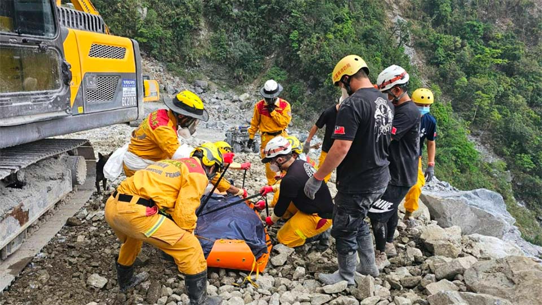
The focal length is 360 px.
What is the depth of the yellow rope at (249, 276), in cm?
344.5
